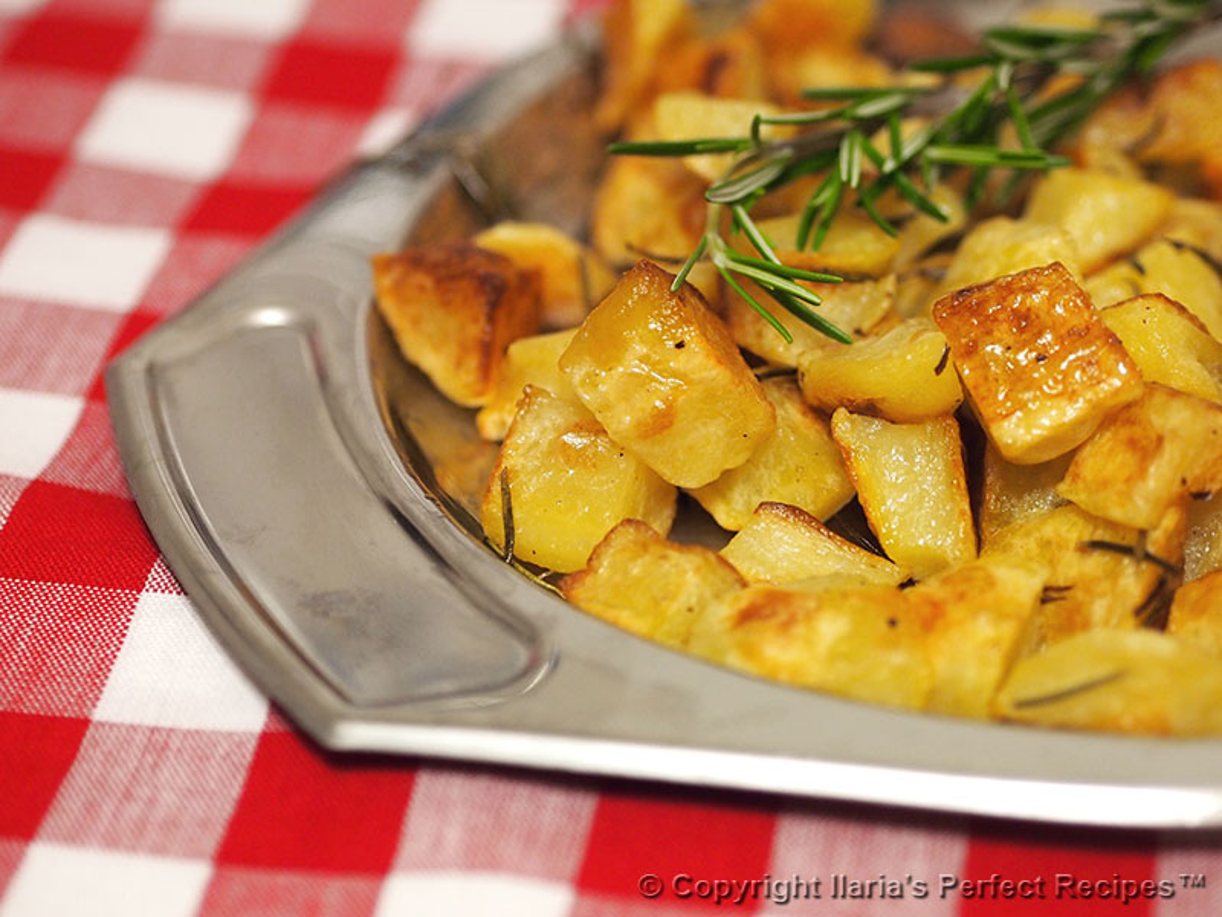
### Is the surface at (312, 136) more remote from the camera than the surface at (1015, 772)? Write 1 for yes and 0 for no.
1

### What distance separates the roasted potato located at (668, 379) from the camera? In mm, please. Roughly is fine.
roughly 259mm

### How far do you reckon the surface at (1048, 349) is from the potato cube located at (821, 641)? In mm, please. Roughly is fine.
roughly 50mm

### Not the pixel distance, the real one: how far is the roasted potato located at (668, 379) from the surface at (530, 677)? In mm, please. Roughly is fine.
roughly 44mm

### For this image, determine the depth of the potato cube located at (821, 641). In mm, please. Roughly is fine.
roughly 236mm

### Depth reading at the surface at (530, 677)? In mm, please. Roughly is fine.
roughly 239mm

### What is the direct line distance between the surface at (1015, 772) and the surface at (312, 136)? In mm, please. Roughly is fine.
roughly 208mm

